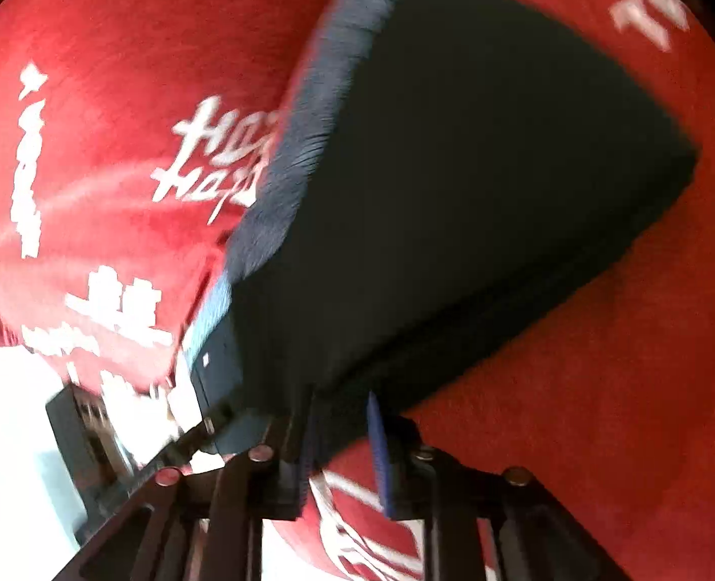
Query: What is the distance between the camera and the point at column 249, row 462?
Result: About 7.1 cm
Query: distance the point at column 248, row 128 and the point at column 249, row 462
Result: About 25.2 cm
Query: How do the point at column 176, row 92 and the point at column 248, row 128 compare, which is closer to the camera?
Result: The point at column 176, row 92
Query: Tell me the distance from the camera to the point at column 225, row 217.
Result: About 33.9 cm
